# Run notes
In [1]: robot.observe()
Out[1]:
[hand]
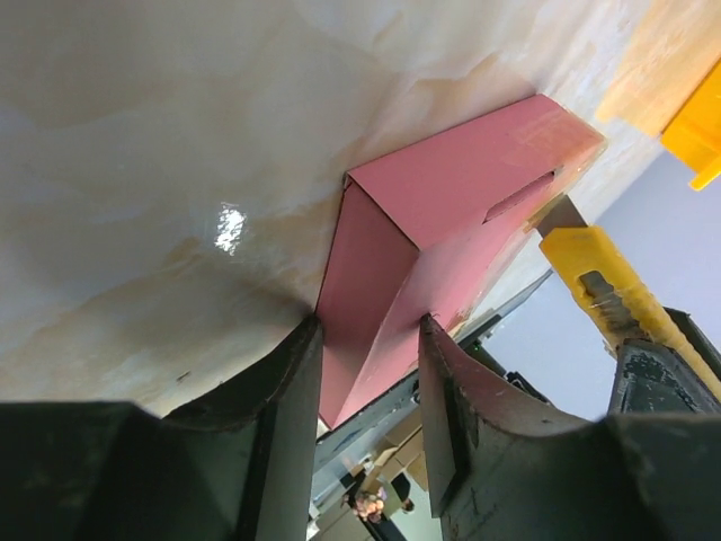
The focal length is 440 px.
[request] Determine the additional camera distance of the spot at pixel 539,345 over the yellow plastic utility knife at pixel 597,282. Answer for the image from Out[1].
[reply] approx. 73.1cm
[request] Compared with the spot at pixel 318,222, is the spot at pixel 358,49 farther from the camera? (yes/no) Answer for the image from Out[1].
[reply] no
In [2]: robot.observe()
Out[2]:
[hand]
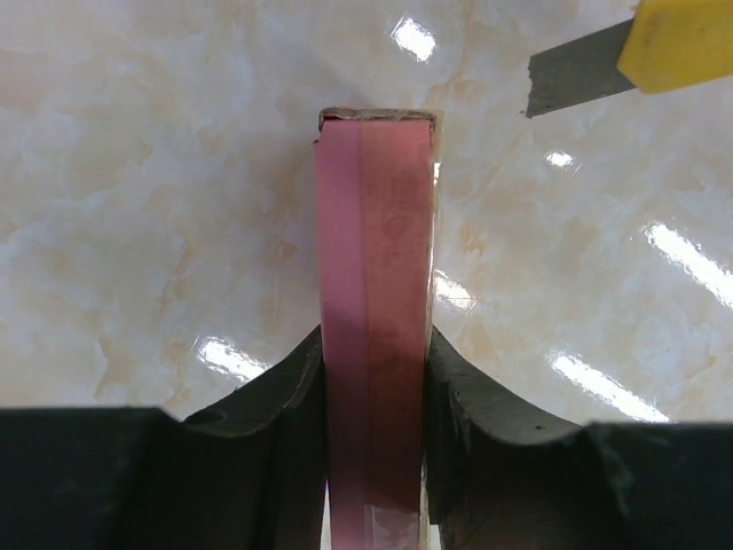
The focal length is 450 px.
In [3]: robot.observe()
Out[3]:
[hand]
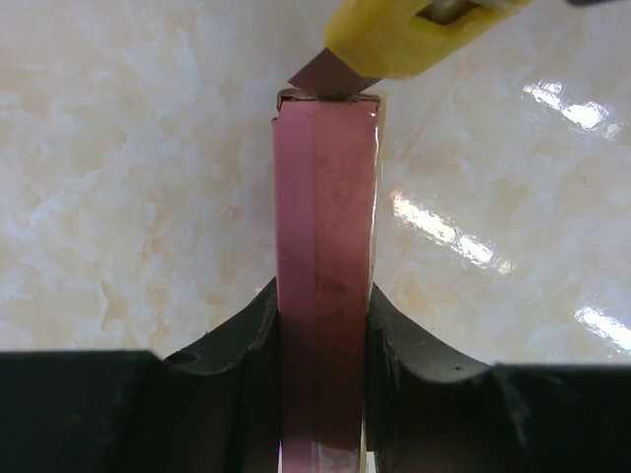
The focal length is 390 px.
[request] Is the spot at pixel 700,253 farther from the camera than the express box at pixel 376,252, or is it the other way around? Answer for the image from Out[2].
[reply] the spot at pixel 700,253
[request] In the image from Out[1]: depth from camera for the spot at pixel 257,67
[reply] approx. 6.1cm
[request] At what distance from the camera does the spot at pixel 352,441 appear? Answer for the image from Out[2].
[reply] approx. 11.1cm
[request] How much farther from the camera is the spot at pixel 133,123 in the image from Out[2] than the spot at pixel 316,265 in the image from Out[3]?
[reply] 5.9cm
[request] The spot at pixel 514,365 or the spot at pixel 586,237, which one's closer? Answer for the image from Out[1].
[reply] the spot at pixel 586,237
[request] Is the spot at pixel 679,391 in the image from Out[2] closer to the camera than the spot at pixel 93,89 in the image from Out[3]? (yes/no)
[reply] no
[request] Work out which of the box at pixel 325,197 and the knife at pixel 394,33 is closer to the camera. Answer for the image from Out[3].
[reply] the knife
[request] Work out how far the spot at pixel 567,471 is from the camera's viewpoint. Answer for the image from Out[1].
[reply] approx. 4.2cm
